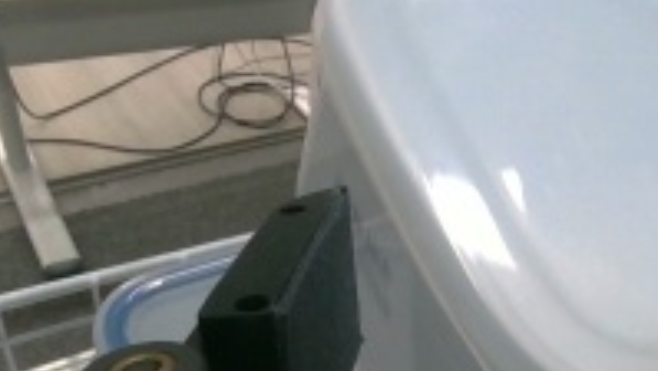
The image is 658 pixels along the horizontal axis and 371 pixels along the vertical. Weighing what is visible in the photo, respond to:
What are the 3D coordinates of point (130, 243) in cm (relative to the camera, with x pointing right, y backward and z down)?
(-40.7, -162.3, 12.8)

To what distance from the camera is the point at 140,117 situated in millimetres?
2021

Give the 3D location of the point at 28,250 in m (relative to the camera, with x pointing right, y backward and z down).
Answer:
(-0.585, -1.565, 0.136)

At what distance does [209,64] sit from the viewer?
2.313 metres

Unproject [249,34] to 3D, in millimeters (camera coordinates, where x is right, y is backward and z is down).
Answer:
(-177, -1845, -355)

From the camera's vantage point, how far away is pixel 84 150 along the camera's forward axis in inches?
73.74

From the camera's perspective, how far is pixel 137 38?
1702 mm

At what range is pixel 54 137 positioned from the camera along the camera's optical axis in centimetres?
190.6

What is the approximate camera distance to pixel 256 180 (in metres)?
1.864

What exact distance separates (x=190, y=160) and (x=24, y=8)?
0.502 m

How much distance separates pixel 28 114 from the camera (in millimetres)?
1970

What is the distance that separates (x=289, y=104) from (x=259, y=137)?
0.194m

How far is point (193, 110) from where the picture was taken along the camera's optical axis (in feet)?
6.833

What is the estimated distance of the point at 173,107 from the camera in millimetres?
2081

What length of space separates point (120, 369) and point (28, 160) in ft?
5.685
